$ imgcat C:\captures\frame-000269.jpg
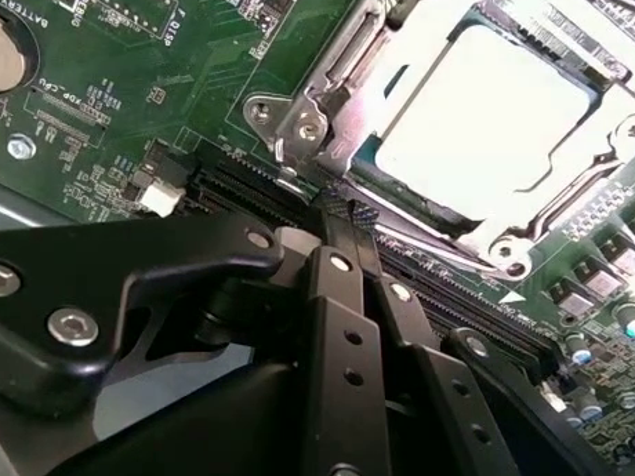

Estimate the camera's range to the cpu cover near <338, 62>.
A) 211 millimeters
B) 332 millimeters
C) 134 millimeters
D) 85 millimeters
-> C)
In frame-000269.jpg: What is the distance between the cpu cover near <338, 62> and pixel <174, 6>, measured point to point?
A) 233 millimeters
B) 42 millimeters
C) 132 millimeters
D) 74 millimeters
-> B)
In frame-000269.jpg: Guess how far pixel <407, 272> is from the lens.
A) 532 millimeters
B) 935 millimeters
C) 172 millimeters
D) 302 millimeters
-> C)
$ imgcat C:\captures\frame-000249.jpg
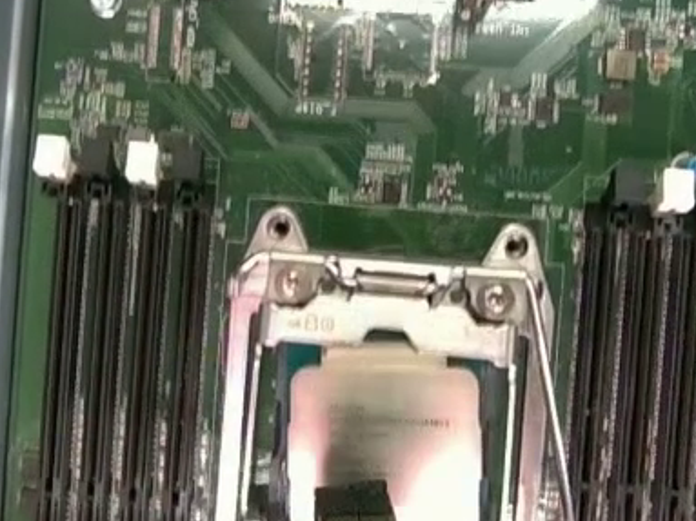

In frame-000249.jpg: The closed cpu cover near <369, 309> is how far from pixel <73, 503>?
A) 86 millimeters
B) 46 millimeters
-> A)
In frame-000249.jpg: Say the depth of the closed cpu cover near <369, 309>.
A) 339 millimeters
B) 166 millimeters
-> B)
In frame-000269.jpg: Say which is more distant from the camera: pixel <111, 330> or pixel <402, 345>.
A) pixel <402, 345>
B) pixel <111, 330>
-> A)
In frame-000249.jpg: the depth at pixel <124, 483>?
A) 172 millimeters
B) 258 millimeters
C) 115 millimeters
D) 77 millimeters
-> A)
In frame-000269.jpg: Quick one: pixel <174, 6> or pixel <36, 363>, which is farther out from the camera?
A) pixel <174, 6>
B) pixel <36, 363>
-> A)
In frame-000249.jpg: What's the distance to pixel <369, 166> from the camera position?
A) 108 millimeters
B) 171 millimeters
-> B)
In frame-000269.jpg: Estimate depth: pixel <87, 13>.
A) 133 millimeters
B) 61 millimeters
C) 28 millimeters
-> A)
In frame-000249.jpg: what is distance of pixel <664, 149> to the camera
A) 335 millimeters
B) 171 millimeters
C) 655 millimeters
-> B)
